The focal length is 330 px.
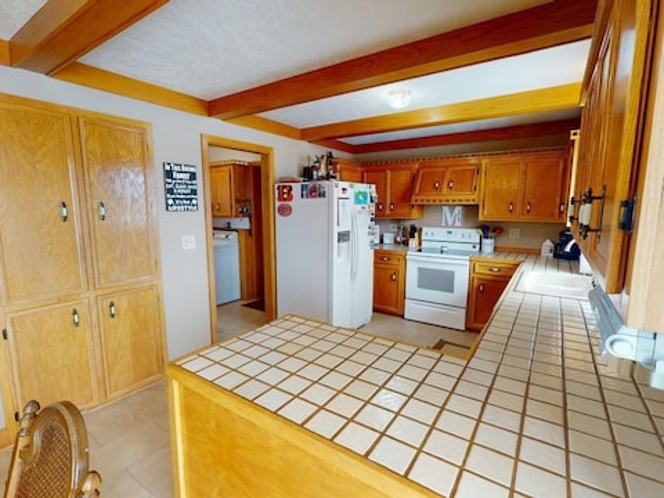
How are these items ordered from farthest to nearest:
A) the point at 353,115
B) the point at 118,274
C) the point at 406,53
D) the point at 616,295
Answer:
the point at 353,115
the point at 118,274
the point at 406,53
the point at 616,295

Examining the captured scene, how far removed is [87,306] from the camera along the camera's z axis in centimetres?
223

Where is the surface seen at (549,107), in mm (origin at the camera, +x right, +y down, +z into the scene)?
(1657, -1079, 2467)

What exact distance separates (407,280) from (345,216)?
1.23 m

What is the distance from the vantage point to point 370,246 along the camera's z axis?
389cm

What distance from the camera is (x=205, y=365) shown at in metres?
1.17

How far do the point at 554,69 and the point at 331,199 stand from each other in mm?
1964

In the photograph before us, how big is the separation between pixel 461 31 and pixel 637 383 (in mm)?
1700

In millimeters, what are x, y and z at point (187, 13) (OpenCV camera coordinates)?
(-668, -1092, 1517)

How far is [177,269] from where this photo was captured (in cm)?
277

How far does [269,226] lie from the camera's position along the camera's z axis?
3.72 metres

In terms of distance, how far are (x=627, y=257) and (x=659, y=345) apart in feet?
0.47

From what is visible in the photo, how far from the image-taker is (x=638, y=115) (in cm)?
51

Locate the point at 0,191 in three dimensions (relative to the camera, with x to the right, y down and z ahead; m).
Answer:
(-1.84, -0.32, 1.84)

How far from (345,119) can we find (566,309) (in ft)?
8.52

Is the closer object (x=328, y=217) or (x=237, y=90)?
(x=237, y=90)

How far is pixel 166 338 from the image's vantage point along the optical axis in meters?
2.73

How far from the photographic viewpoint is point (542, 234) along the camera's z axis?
12.4ft

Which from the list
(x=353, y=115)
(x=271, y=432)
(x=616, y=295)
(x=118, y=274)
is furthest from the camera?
(x=353, y=115)

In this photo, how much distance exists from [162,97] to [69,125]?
2.18 feet

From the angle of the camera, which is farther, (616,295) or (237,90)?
(237,90)

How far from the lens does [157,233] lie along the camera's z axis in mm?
2569

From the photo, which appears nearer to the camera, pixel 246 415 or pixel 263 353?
pixel 246 415
